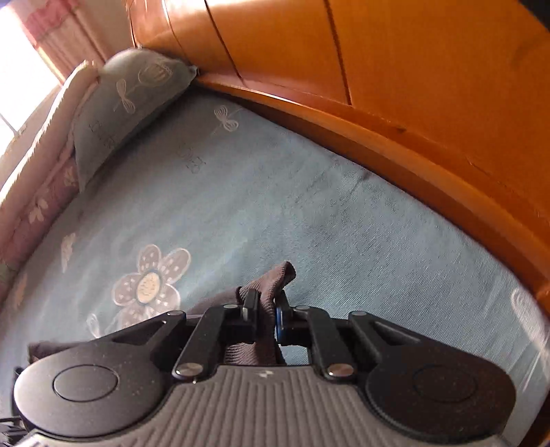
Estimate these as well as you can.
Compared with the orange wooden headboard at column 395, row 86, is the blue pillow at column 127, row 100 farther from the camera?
yes
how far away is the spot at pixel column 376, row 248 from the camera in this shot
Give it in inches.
approximately 9.2 inches
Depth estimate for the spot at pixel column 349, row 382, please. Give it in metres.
approximately 0.054 metres
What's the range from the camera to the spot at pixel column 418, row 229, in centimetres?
approximately 22.4 centimetres
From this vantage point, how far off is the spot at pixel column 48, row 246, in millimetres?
approximately 576 millimetres
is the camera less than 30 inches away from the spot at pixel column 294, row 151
yes
